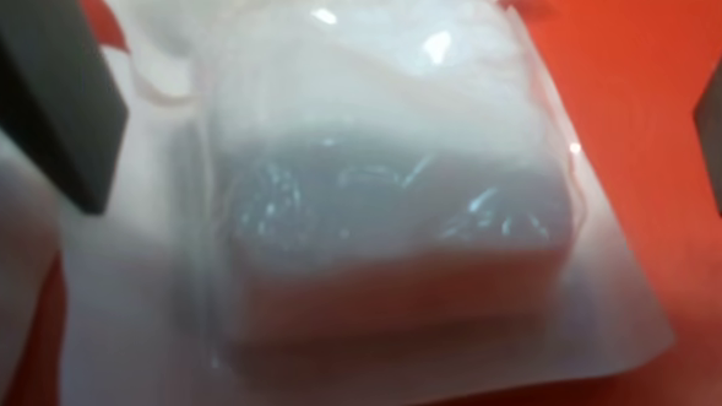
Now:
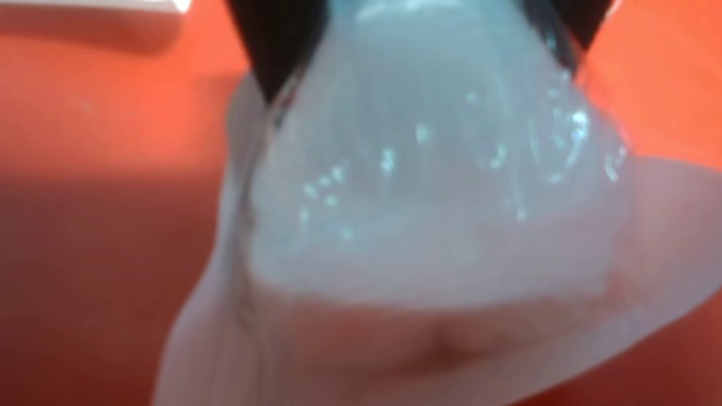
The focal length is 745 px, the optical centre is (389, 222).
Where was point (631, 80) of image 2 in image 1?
out of view
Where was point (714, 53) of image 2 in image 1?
out of view
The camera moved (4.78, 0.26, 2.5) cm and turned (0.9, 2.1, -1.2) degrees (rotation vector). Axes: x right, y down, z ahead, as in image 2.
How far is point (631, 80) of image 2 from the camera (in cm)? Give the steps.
In image 1: out of view, so can't triangulate
Estimated depth ≈ 13.2 cm
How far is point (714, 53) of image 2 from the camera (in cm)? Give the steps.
In image 1: out of view, so can't triangulate
Estimated depth ≈ 13.9 cm
